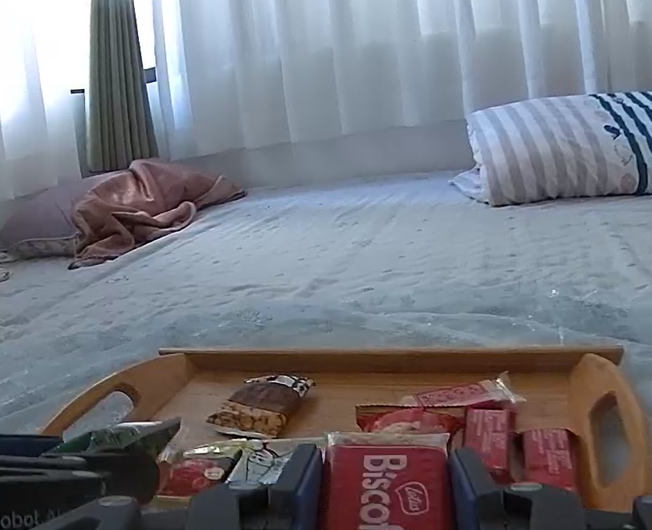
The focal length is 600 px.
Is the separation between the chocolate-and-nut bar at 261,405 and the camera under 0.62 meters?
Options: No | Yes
Yes
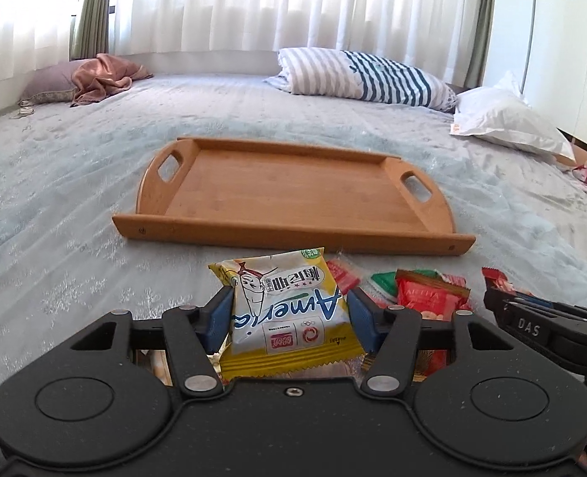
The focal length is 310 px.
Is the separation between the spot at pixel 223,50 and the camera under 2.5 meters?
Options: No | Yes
Yes
